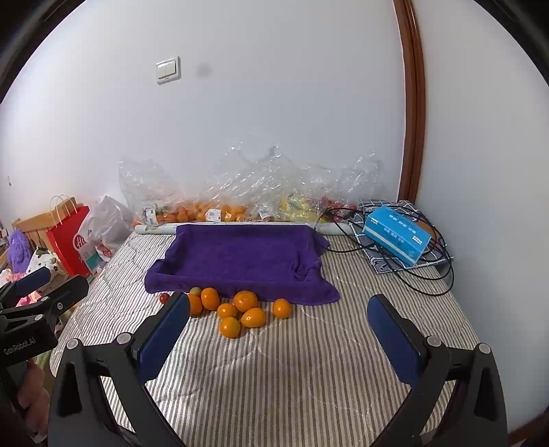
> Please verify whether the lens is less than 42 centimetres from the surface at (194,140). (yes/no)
No
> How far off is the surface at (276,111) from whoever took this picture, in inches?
22.6
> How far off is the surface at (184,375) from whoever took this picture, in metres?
0.237
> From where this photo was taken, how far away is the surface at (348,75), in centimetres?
50.6
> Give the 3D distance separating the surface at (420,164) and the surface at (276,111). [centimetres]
50.1
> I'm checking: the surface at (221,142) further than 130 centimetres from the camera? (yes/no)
No
